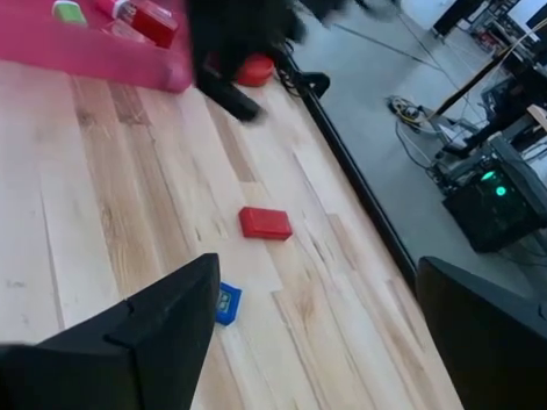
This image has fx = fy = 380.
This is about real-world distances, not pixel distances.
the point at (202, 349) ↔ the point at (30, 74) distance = 43.3 cm
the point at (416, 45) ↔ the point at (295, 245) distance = 541.0 cm
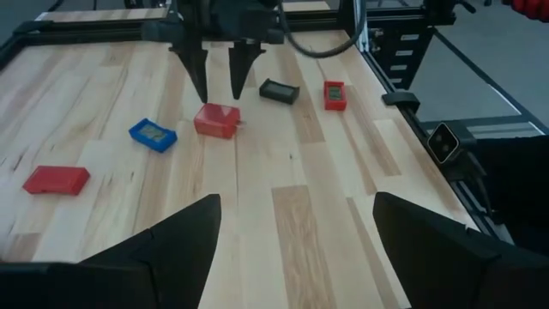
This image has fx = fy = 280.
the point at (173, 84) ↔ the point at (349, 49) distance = 38.8 cm
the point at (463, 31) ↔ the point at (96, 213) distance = 342.5 cm
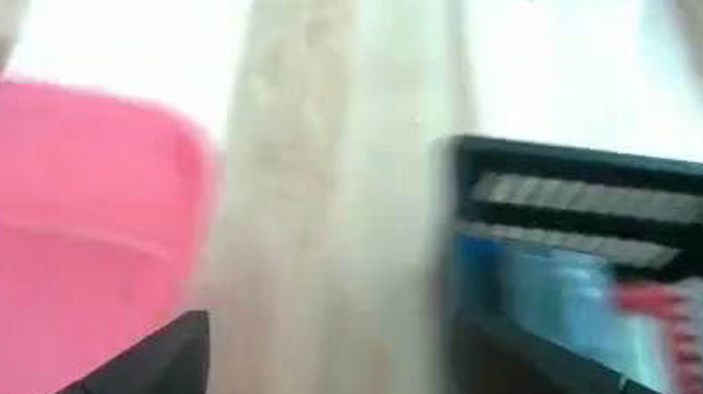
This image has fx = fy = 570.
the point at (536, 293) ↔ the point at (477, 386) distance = 9.2 cm
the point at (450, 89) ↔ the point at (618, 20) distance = 11.4 cm
